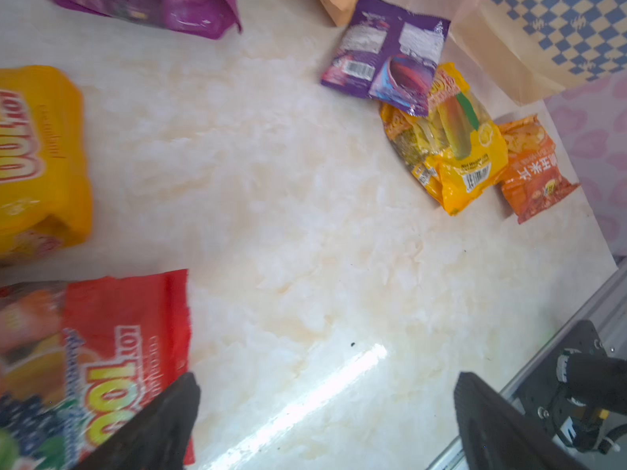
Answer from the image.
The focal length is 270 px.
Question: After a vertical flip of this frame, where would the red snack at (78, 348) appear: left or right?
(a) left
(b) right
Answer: a

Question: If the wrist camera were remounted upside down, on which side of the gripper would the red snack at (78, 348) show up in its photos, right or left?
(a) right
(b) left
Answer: a

